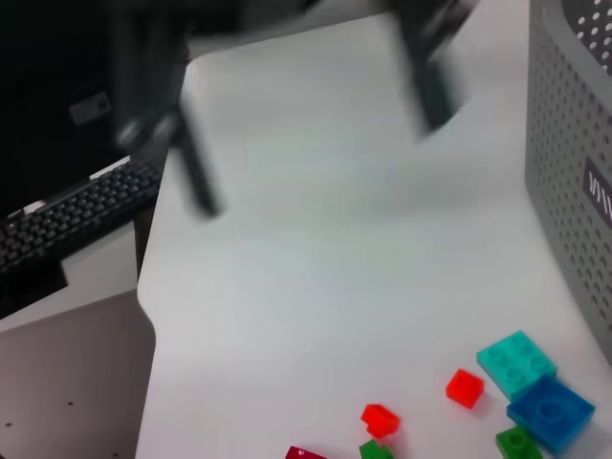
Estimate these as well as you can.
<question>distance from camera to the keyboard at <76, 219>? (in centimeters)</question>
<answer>Maybe 86.6 centimeters.</answer>
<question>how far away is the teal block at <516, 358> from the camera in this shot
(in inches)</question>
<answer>Maybe 12.9 inches.</answer>
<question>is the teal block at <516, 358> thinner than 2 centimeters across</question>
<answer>Nope</answer>
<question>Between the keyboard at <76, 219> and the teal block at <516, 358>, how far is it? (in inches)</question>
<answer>It comes to 28.2 inches.</answer>
